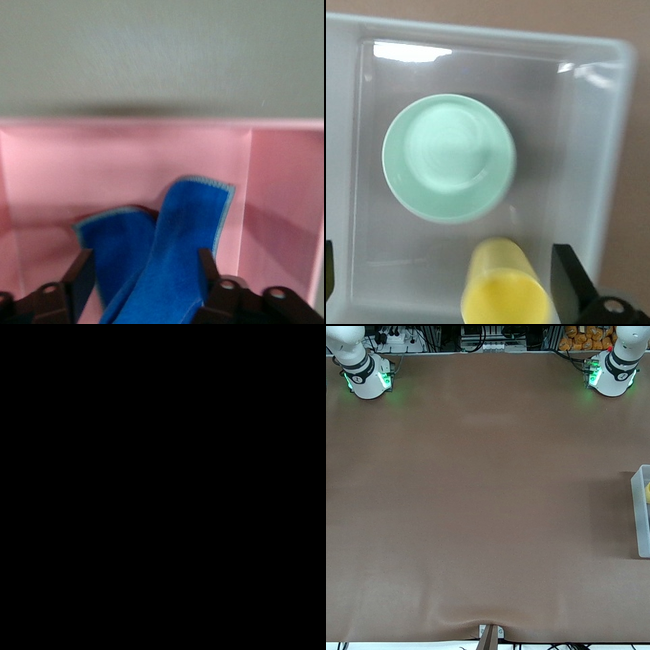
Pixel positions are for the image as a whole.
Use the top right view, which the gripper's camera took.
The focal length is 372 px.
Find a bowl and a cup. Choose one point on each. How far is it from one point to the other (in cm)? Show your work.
Bowl: at (448, 157), depth ≈ 38.7 cm
Cup: at (503, 300), depth ≈ 35.2 cm
Difference across the image ≈ 14.4 cm
Depth difference = 38.7 - 35.2 = 3.5 cm
Distance = sqrt(difference across the image^2 + depth difference^2) = sqrt(14.4^2 + 3.5^2) = 14.8 cm
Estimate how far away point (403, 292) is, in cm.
41.4
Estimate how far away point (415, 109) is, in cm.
37.4
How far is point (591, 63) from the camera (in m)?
0.337
